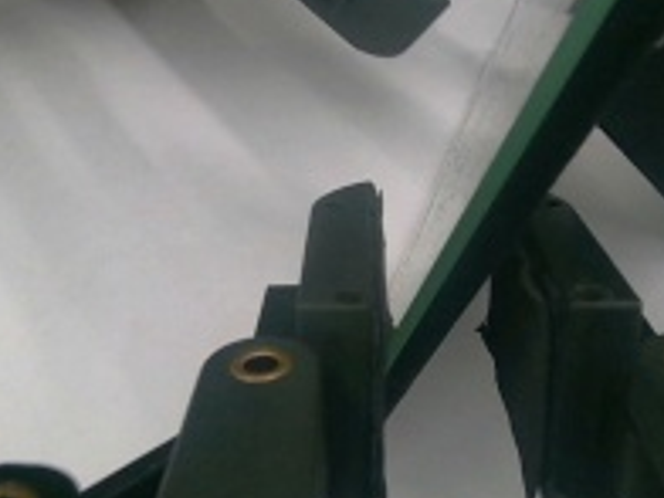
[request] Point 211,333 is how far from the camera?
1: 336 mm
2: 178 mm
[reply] 2: 178 mm
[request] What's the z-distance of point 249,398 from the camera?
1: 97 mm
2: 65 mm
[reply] 2: 65 mm
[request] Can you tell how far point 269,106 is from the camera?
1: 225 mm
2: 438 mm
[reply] 1: 225 mm
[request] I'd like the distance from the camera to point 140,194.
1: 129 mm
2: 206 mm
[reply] 2: 206 mm
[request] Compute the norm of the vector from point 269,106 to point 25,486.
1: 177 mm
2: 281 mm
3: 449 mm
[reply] 1: 177 mm
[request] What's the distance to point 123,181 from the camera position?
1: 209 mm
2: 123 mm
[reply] 1: 209 mm
